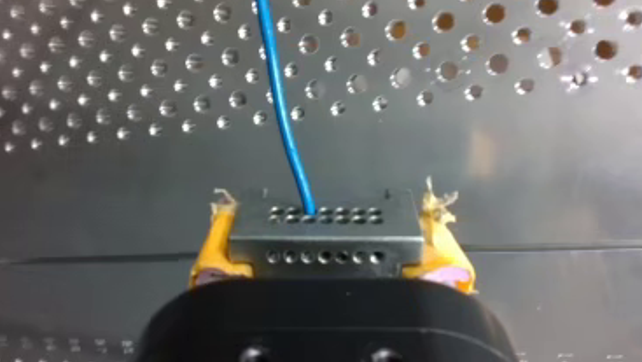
The grey connector near (322, 233) vs the perforated desk near (523, 179): is the first one farther from the camera? Return JSON.
=> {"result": false}
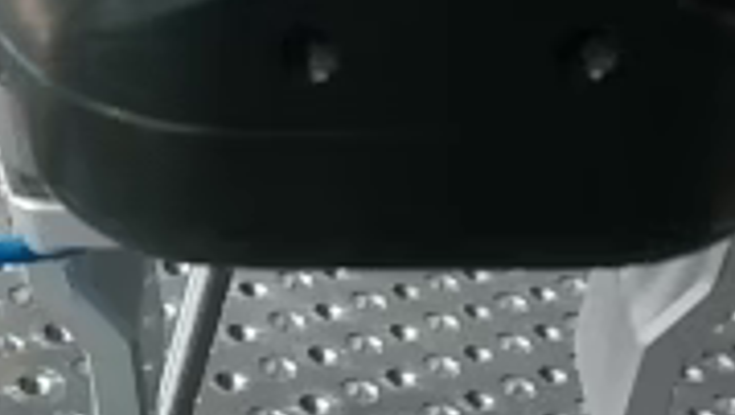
The thin post near (190, 363) vs the point at (285, 293): is the first one farther from the camera? Return JSON.
=> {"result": false}
